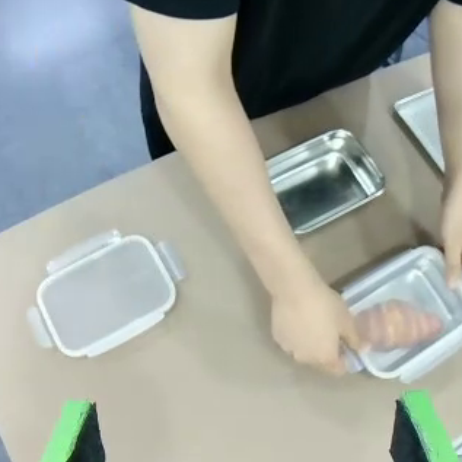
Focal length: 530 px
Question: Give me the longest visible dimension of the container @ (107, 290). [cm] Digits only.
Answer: 23.5

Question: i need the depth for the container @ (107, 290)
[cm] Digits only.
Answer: 74.2

